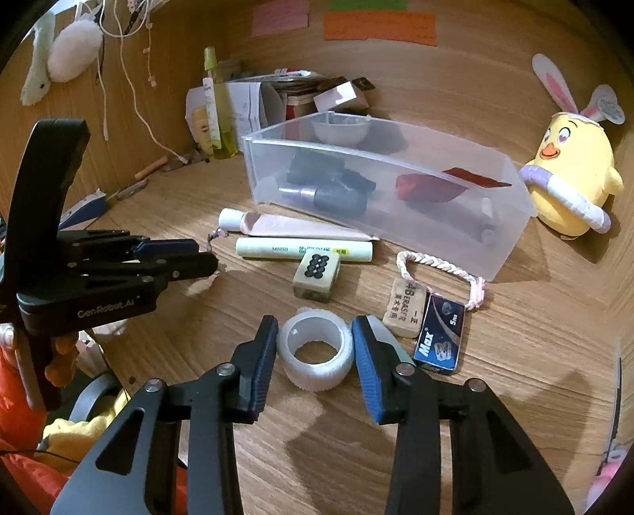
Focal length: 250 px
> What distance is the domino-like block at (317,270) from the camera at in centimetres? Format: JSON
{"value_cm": 16.2}
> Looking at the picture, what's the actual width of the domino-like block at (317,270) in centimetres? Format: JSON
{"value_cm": 2.6}
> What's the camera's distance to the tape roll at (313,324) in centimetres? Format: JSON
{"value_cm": 12.5}
